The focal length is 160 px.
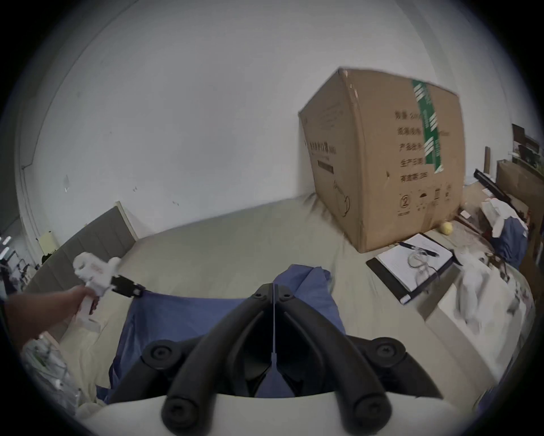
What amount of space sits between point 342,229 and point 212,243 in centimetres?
54.9

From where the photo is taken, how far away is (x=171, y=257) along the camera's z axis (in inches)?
26.28

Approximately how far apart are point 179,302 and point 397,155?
28.37 inches

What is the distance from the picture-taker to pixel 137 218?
3.389ft

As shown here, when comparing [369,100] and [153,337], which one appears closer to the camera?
[369,100]

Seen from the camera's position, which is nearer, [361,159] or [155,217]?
[361,159]

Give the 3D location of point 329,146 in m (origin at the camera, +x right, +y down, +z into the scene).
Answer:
(0.192, -0.235, 0.476)

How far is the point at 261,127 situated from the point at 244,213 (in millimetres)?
504

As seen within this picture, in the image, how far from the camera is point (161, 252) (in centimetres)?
74.5

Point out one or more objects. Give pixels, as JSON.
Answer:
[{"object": "box", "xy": [411, 165]}]

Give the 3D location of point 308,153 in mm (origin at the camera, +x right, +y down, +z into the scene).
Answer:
(216, -377, 878)

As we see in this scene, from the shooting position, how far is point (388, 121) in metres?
0.260

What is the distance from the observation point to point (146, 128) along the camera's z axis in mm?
750

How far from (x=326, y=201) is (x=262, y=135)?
509mm

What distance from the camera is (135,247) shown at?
936 mm

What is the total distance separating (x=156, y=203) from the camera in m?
0.984

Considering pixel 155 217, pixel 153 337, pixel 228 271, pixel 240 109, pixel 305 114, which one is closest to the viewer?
pixel 153 337

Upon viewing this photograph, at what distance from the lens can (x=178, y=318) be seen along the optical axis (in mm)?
343
